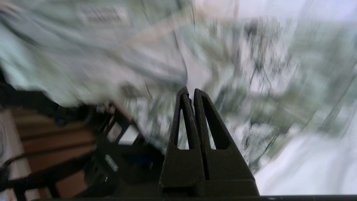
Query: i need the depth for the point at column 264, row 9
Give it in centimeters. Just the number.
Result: 31.6
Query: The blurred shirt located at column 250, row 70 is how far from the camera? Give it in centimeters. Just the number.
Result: 30.6
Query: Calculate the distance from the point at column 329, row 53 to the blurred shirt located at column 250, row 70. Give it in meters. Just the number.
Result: 0.111
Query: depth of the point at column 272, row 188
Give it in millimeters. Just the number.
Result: 293
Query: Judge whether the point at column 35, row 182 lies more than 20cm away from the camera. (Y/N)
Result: Y
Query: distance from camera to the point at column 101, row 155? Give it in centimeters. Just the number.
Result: 36.5
